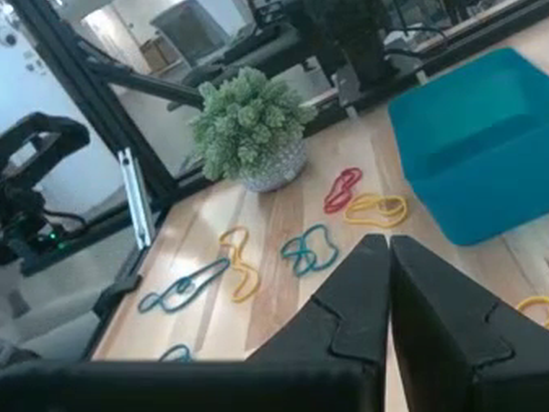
Q: Camera-to-teal bin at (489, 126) range? Use a full sentence.
A: The camera sees the teal bin at a depth of 48.7 cm.
Q: How far must I translate sideways so my jaws align with the teal bin? Use a full sentence.
A: Relative to the jaws, the side-to-side position of the teal bin is 12.7 cm right.
